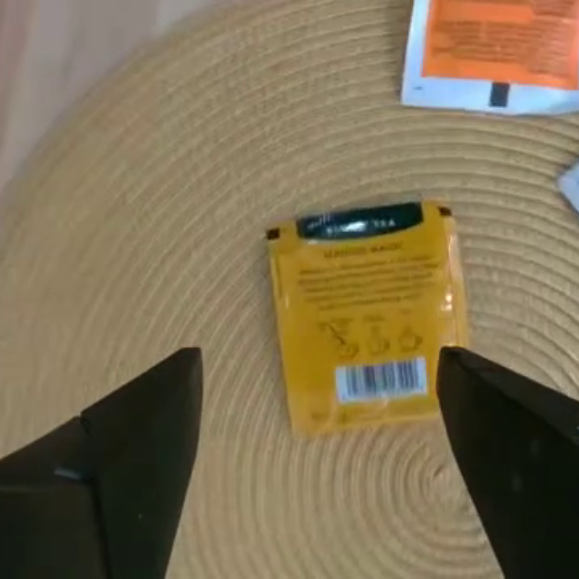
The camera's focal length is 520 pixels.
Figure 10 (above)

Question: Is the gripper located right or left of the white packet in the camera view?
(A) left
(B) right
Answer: A

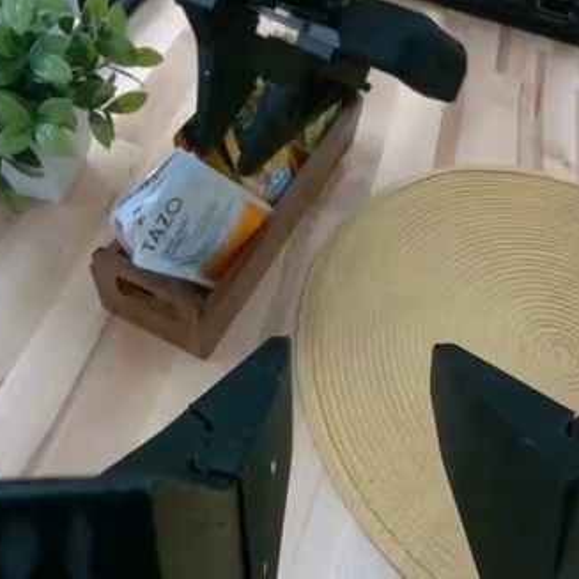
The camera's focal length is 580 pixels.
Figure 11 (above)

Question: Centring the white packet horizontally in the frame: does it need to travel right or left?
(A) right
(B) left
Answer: A

